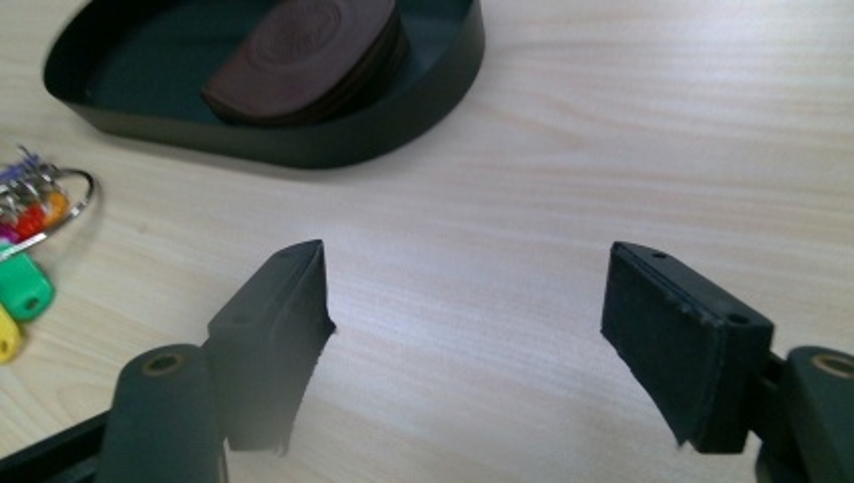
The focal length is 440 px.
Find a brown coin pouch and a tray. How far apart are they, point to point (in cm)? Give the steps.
Brown coin pouch: at (315, 61), depth ≈ 21.1 cm
Tray: at (137, 53), depth ≈ 31.9 cm
Offset across the image ≈ 16.6 cm
Depth offset = 31.9 − 21.1 = 10.8 cm
Distance = √(offset across the image² + depth offset²) = √(16.6² + 10.8²) = 19.8 cm
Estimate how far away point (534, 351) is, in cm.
15.1
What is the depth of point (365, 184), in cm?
20.6
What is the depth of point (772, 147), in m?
0.164
